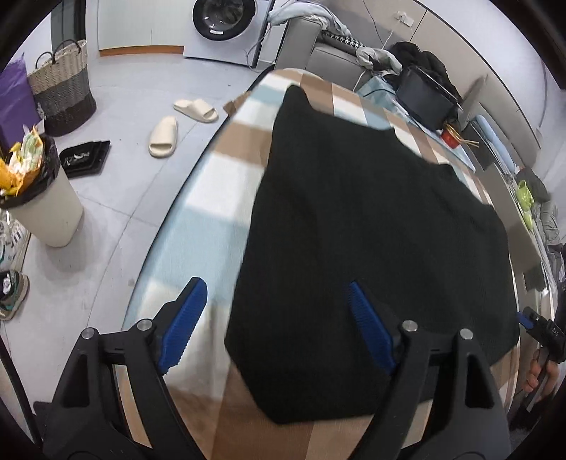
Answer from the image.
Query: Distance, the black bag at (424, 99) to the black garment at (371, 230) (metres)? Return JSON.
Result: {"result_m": 0.862}
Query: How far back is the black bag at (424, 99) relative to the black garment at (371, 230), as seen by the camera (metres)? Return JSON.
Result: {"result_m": 0.446}
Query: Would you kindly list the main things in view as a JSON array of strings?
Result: ["black cloth", "checked table surface", "grippers with blue tips", "washing machine", "woven basket", "waste bin", "slippers", "tiled floor"]
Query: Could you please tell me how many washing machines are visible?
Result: One
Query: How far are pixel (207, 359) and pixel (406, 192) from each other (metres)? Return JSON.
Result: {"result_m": 0.253}
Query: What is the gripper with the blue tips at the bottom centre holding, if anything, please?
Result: Nothing clearly in its grip
